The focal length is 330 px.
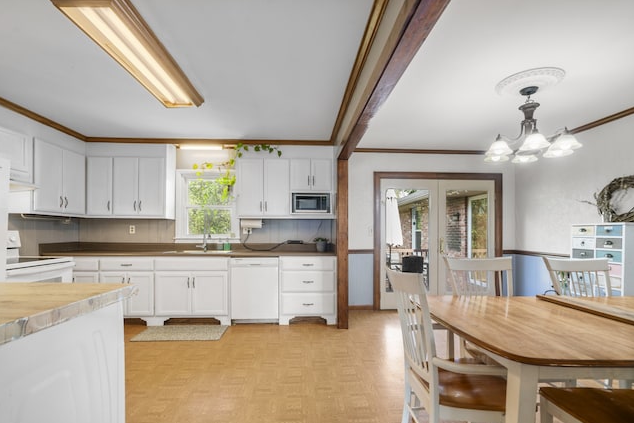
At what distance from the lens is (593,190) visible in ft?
12.0

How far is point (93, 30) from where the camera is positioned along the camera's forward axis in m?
1.88

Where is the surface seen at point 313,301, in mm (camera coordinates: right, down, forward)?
(-43, 1100, 4031)

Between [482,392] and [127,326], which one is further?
[127,326]

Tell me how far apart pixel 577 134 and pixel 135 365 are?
525 cm

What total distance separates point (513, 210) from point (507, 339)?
4270 millimetres

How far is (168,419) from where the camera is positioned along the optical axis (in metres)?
2.06

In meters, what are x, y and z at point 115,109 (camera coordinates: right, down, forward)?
(-2.01, -1.02, 3.29)

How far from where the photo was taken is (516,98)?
294 centimetres

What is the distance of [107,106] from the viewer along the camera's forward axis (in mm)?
3212

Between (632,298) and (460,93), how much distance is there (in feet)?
6.26

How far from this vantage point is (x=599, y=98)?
9.75 feet

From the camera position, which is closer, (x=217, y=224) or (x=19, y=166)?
(x=19, y=166)

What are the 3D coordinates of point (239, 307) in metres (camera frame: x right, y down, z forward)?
(-0.93, 1.16, 3.97)

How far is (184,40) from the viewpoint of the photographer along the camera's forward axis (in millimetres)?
2111

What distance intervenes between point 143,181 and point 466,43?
3.90m

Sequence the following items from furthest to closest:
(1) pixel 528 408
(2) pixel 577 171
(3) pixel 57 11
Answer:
(2) pixel 577 171 > (3) pixel 57 11 > (1) pixel 528 408

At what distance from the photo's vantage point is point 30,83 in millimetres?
2729

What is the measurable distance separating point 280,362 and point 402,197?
301 cm

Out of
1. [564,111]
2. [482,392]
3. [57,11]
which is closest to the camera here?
[482,392]

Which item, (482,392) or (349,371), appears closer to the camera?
(482,392)

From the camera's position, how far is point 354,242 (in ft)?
15.7

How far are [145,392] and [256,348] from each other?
1.07 metres
